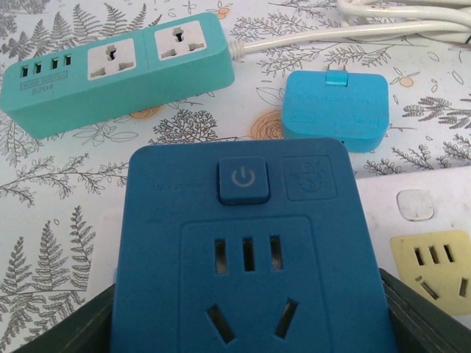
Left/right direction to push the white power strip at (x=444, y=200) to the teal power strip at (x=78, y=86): left.
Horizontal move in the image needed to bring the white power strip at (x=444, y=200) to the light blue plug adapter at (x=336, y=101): left.
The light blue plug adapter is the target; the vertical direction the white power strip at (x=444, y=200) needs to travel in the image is up.
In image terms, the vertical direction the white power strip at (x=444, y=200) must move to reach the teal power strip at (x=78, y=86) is up.
